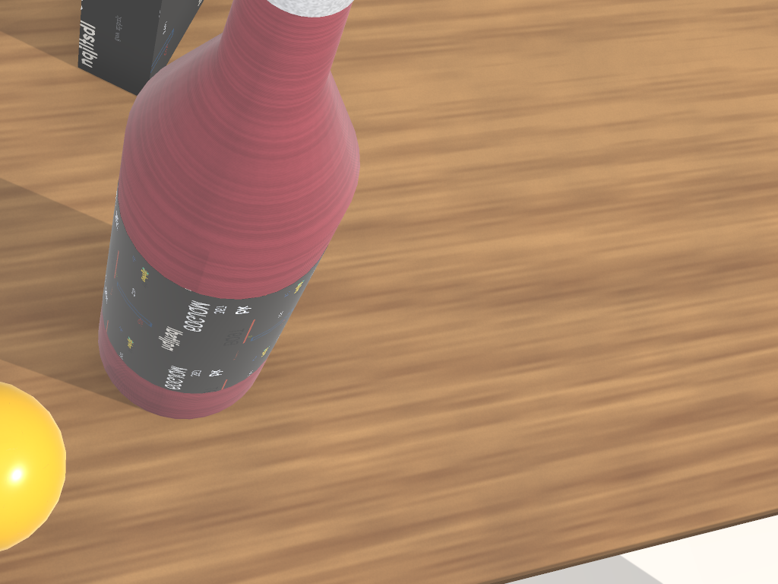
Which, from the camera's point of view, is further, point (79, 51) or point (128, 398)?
point (79, 51)

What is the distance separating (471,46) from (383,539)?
272mm

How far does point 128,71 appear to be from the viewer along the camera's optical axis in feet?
1.916

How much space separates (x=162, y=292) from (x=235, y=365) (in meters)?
0.073

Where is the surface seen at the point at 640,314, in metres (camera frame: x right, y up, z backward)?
(0.129, -0.011, -0.630)

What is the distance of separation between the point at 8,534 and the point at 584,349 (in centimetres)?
29.0

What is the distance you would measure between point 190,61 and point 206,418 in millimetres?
227

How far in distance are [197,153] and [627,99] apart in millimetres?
376

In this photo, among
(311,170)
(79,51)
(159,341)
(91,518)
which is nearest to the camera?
(311,170)

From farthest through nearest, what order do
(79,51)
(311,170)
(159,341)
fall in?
1. (79,51)
2. (159,341)
3. (311,170)

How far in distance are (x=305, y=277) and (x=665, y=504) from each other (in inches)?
10.02

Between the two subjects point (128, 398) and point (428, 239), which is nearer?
point (128, 398)

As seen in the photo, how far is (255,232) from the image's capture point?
1.230 feet

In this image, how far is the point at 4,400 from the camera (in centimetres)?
47.4

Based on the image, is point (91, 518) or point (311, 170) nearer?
point (311, 170)

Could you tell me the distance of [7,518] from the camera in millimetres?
464

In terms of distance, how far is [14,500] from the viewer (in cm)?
46.4

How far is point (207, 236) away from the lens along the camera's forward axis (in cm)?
37.6

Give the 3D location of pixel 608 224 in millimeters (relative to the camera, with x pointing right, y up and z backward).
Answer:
(115, 35, -645)

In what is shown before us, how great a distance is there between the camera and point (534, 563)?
1.859 feet

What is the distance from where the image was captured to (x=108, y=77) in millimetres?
595

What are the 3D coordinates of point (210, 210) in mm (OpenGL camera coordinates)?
(-54, 24, -369)

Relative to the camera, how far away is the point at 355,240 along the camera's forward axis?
23.74 inches
